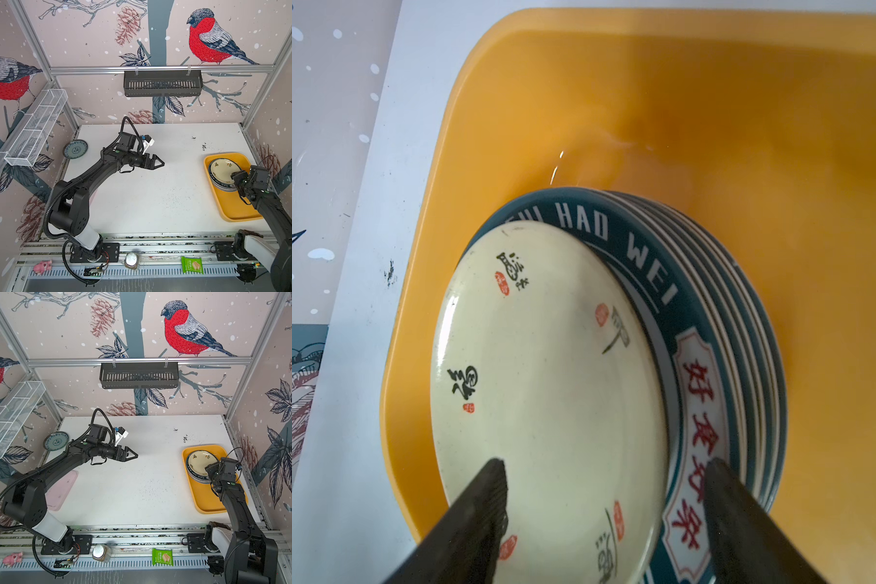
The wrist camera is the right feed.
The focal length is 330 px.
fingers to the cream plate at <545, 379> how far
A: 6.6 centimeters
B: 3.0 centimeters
A: 6.6 centimeters

